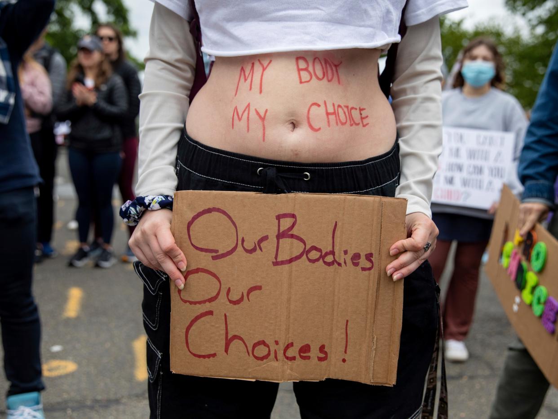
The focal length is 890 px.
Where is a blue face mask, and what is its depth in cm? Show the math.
Pixel: (478, 73)
Edges: (461, 74), (495, 71)
Span in pixels = √((495 − 461)² + (74 − 71)²) = 34 px
Actual span ≈ 14.0 cm
Depth = focal length × actual span / span in pixels = 890 × 14.0 / 34 = 366.5 cm
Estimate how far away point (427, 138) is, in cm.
202.4
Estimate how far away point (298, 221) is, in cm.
184.8
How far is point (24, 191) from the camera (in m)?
2.623
